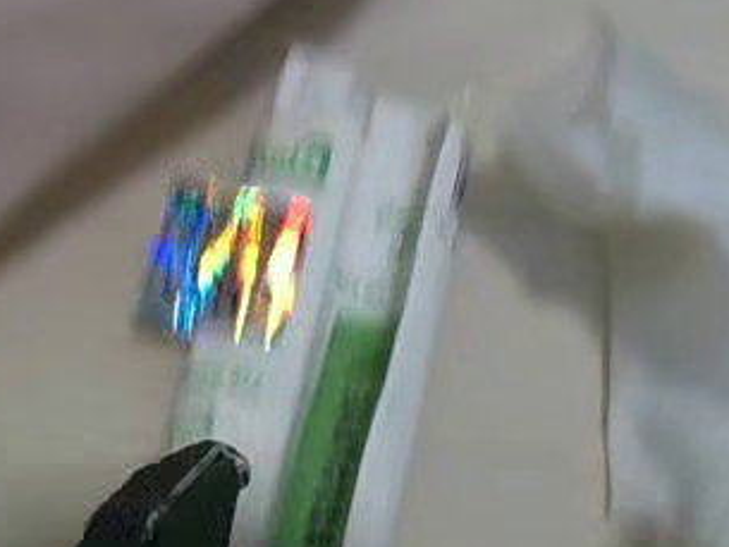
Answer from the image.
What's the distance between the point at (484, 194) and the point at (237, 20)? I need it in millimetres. About 48 millimetres
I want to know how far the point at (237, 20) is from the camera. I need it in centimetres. About 16 centimetres
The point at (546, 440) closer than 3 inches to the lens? No
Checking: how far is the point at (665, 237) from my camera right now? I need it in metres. About 0.16 metres
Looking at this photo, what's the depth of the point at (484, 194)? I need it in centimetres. About 17 centimetres
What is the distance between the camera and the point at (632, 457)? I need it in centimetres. About 14 centimetres
